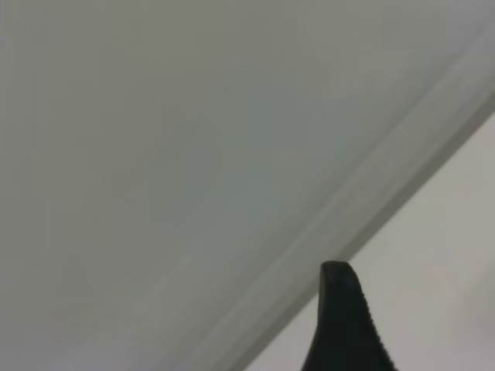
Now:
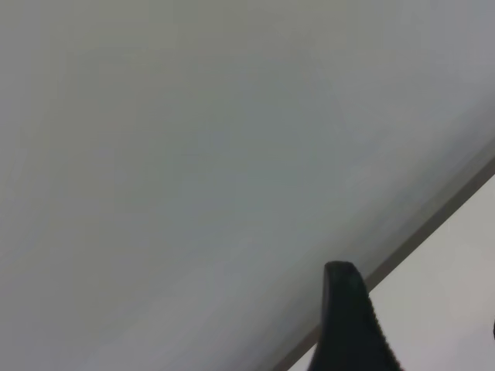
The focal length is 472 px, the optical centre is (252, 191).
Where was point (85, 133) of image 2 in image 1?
[40, 81]
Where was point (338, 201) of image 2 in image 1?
[333, 146]
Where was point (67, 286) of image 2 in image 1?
[42, 253]
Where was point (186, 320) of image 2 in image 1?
[176, 280]
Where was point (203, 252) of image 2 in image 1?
[188, 208]
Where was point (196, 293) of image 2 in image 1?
[184, 252]
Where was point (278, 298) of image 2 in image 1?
[273, 252]
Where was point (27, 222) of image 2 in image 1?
out of view
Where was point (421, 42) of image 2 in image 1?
out of view
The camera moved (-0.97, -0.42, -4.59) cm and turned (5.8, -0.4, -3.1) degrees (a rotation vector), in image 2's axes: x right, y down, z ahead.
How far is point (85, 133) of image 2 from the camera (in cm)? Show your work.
Same point in image 1: (40, 81)
Lens distortion: small
Without the rotation = (40, 81) rotated by (-5.8, 0.4, 3.1) degrees = (53, 120)
Shift in x = 53 - 85 = -32 px
Pixels from centre = 53 - 252 = -199 px
Depth = (focal length * move right - pixels from centre * move ahead) / shift = (472 * (-0.97) - (-199) * (-4.59)) / (-32) = (-457.84 - 913.41) / (-32) = -1371.25 / (-32) = 42.9 cm
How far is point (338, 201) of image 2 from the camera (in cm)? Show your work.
Same point in image 1: (333, 146)
Lens distortion: small
Without the rotation = (333, 146) rotated by (-5.8, 0.4, 3.1) degrees = (337, 198)
Shift in y = 198 - 201 = -3 px, too small to triangulate
Depth by eye ~ 61.8 cm
